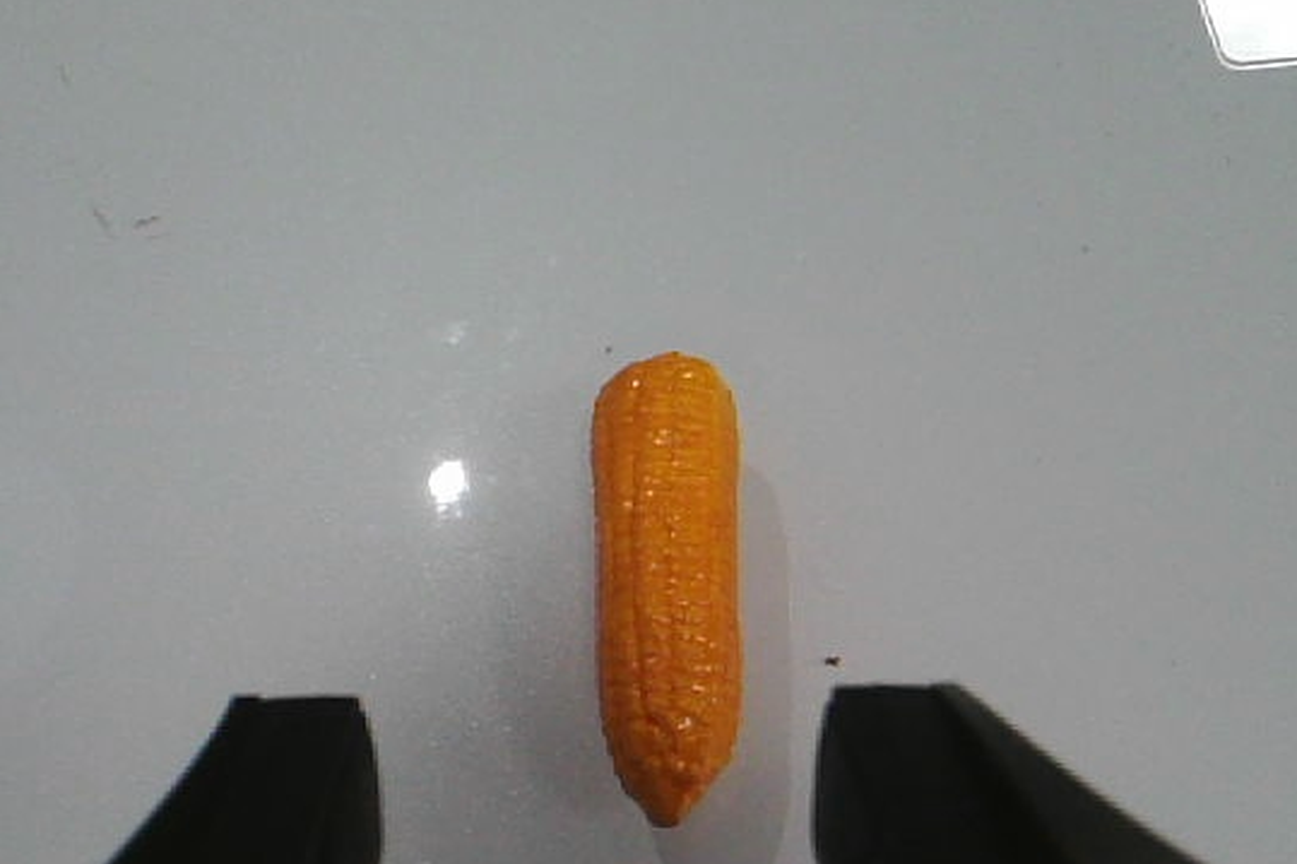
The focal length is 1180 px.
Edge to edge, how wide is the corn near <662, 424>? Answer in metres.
It measures about 0.037 m.
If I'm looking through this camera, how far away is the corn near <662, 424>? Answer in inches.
About 13.3 in from the camera.
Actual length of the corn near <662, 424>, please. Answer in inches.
5.3 in end to end.
